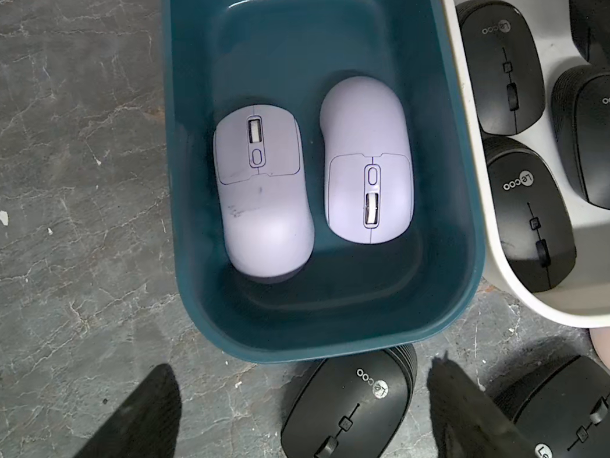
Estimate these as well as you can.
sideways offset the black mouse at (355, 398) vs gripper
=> right 29 millimetres
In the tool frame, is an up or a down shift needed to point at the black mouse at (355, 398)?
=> down
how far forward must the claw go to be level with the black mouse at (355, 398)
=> roughly 84 millimetres
